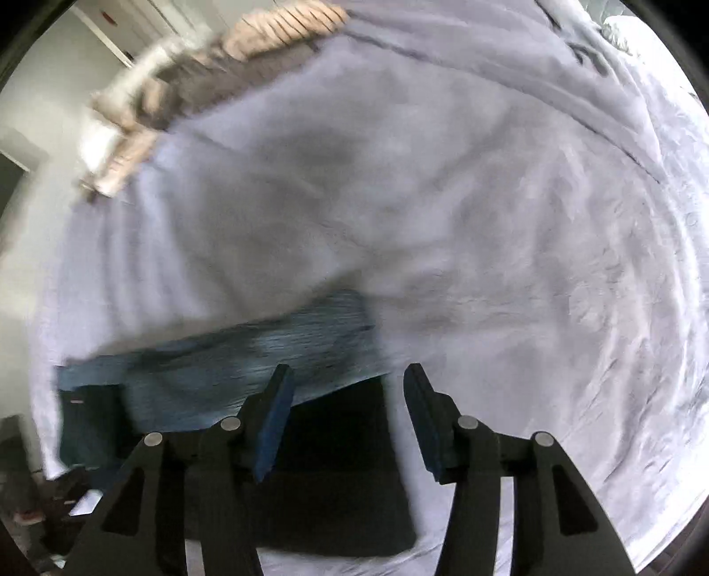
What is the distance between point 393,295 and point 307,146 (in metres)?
0.188

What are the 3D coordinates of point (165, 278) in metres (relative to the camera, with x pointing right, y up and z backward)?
(-0.195, 0.024, -0.243)

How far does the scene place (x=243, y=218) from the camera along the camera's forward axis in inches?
9.44

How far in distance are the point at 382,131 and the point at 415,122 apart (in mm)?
38

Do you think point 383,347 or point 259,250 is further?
point 259,250

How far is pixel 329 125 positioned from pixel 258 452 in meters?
0.308

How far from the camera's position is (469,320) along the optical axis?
0.173 meters

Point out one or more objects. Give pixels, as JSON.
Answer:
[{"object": "white wall", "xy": [44, 89]}, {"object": "pants", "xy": [337, 479]}]

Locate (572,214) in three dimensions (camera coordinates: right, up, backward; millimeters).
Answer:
(192, 76, -168)

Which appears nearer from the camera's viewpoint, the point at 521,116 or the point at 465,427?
the point at 465,427

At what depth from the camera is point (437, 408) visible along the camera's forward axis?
0.088m

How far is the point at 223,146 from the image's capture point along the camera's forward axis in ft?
0.974

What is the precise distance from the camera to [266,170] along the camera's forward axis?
255 mm

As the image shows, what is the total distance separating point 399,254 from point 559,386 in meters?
0.153

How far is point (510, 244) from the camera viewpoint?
7.01 inches

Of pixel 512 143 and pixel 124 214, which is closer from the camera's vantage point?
pixel 512 143

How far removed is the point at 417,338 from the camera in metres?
0.179

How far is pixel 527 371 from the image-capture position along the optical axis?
0.499 feet
